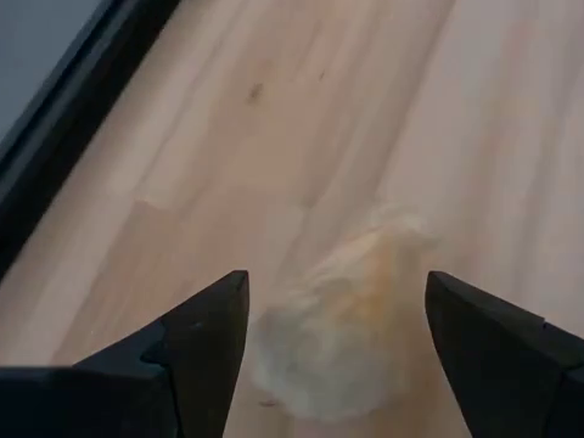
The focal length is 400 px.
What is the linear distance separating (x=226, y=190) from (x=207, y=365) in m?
0.093

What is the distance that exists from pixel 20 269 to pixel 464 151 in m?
0.183

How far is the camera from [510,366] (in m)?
0.067

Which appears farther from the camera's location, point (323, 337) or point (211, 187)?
point (211, 187)

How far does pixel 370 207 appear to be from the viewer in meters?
0.143

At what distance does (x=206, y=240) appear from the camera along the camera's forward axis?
153mm

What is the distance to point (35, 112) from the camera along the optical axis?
174mm

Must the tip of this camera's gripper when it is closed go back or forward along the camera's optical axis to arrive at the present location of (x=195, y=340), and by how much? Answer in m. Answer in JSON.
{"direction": "back", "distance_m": 0.040}

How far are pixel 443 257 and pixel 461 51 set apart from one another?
88 mm

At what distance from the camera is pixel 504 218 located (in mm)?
132

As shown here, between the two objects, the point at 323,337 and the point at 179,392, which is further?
the point at 323,337

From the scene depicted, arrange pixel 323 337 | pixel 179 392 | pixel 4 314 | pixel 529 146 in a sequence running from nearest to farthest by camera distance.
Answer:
pixel 179 392, pixel 323 337, pixel 529 146, pixel 4 314

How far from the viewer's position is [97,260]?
0.523 ft

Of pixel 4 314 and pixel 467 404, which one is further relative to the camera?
pixel 4 314

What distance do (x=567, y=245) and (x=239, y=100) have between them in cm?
13.7

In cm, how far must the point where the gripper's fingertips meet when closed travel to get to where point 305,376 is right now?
3.0

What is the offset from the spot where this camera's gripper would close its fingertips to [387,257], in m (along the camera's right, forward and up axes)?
(0.014, 0.009, 0.008)

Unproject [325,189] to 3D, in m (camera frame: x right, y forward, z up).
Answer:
(0.013, 0.150, 0.011)

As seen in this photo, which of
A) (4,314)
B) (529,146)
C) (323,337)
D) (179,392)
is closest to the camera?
(179,392)

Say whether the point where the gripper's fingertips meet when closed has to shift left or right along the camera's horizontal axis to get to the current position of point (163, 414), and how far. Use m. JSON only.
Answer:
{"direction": "left", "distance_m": 0.034}

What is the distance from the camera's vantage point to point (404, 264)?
121 millimetres

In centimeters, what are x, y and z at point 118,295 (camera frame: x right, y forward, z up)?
(-6.6, 15.2, -2.9)

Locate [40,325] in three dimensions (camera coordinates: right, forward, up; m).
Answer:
(-0.097, 0.154, -0.041)

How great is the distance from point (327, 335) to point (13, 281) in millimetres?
134

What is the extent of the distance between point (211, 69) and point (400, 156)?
97mm

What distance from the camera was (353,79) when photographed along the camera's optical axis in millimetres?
165

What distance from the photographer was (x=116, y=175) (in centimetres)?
17.3
